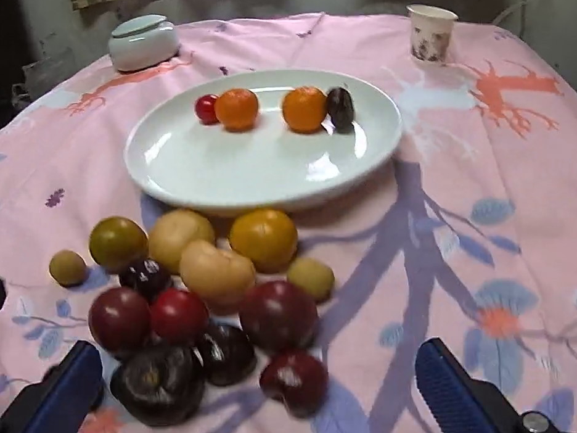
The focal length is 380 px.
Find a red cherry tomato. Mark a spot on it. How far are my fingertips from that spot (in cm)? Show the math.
Where the fingertips would meet: pixel (264, 341), depth ≈ 12.9 cm
Red cherry tomato: pixel (178, 313), depth ≈ 20.2 cm
Forward = object depth - fingertip depth = 20.2 - 12.9 = 7.3 cm
Right of the fingertips ≈ -4.6 cm
Down from the fingertips ≈ 0.5 cm
Total distance = sqrt(forward^2 + right^2 + down^2) = sqrt(7.3^2 + (-4.6)^2 + 0.5^2) = 8.6 cm
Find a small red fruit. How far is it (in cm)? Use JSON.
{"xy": [294, 379], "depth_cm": 16.9}
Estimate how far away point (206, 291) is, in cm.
21.1
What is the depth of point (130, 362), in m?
0.19
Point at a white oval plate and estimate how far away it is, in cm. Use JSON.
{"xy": [185, 162], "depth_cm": 34.9}
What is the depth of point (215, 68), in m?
0.53
